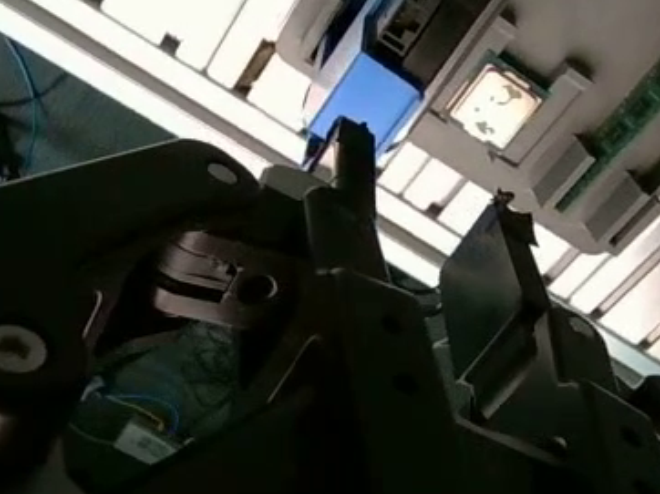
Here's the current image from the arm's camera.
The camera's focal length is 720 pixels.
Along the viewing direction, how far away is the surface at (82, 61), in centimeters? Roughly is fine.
roughly 35 centimeters
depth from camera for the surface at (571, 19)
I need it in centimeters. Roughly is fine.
roughly 33 centimeters
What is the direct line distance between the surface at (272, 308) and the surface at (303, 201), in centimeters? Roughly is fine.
roughly 2 centimeters
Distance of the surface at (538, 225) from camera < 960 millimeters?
yep
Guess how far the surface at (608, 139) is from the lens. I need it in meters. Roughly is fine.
roughly 0.34 meters
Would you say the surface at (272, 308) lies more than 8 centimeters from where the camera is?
yep
